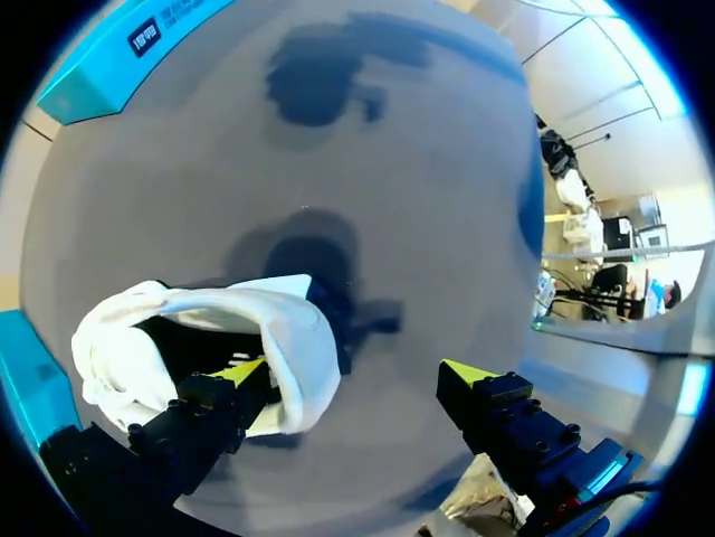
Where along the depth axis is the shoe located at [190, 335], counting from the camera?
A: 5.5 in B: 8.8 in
A
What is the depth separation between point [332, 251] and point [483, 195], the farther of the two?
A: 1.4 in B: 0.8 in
A
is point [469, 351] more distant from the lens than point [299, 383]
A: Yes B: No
A
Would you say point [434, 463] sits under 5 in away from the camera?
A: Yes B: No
B
